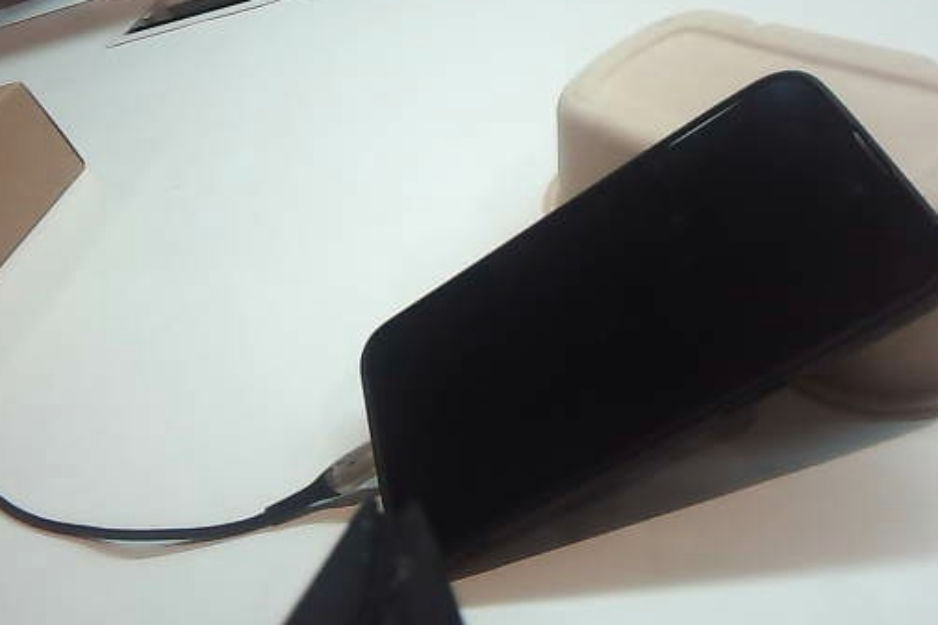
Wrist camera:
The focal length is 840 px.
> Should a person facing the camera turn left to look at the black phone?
yes
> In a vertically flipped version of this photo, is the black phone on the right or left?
right
